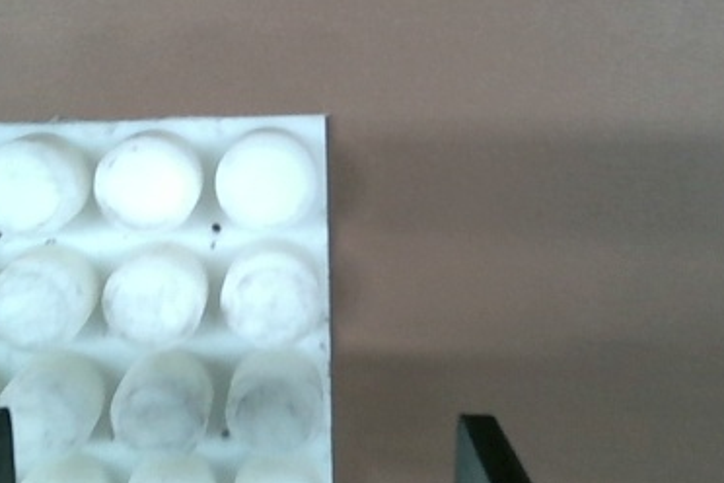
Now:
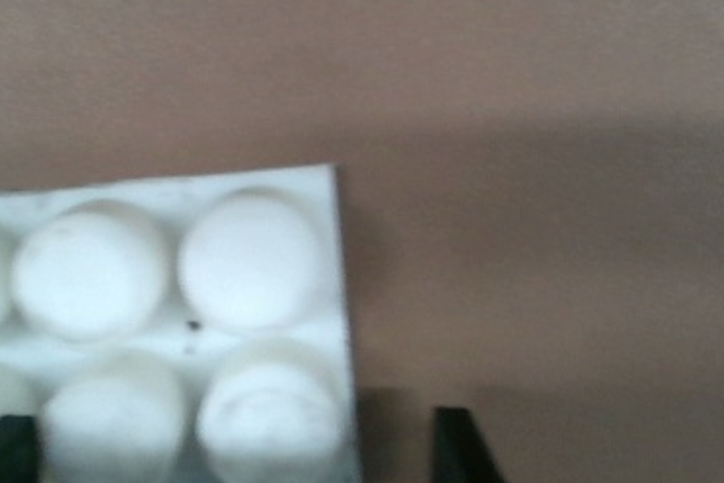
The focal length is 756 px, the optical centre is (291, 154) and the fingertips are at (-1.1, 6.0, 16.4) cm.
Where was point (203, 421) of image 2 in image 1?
[225, 289]
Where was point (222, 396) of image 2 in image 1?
[239, 273]
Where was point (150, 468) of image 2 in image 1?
[184, 322]
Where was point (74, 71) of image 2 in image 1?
[135, 28]
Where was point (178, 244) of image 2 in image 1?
[210, 167]
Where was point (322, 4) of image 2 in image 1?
out of view
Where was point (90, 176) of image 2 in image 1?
[146, 111]
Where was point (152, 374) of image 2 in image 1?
[187, 259]
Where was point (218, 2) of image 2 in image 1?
out of view
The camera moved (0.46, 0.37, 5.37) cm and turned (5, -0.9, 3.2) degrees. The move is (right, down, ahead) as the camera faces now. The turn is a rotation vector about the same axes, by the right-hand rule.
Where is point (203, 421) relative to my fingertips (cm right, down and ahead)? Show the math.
In image 1: (225, 289)
Lens distortion: small
Corrected for the turn = (225, 289) rotated by (-5, 0.9, -3.2) degrees = (245, 361)
Disparity in y = 361 - 421 = -60 px
Pixels from centre = 361 - 154 = 207 px
Depth = (focal length × move down - pixels from centre × move ahead) / disparity = (756 × 0.37 - 207 × 5.37) / (-60) = (279.72 - 1111.59) / (-60) = -831.87 / (-60) = 13.9 cm
Right of the camera = (x - centre x) × depth / focal length = (203 - 291) × 13.9 / 756 = -1.6 cm
Down from the camera = (y - centre y) × depth / focal length = (421 - 154) × 13.9 / 756 = 4.9 cm
From the fingertips = (right, down, depth) - fingertips = (-1.6, 4.9, 13.9) - (-1.1, 6.0, 16.4) = (-0.5, -1.1, -2.5) cm
Between the fingers? maybe
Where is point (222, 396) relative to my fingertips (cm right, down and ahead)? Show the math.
In image 1: (239, 273)
Lens distortion: small
Corrected for the turn = (239, 273) rotated by (-5, 0.9, -3.2) degrees = (259, 344)
Disparity in y = 344 - 396 = -52 px
Pixels from centre = 344 - 154 = 190 px
Depth = (focal length × move down - pixels from centre × move ahead) / disparity = (756 × 0.37 - 190 × 5.37) / (-52) = (279.72 - 1020.3) / (-52) = -740.58 / (-52) = 14.2 cm
Right of the camera = (x - centre x) × depth / focal length = (222 - 291) × 14.2 / 756 = -1.3 cm
Down from the camera = (y - centre y) × depth / focal length = (396 - 154) × 14.2 / 756 = 4.5 cm
From the fingertips = (right, down, depth) - fingertips = (-1.3, 4.5, 14.2) - (-1.1, 6.0, 16.4) = (-0.2, -1.5, -2.2) cm
Between the fingers? maybe
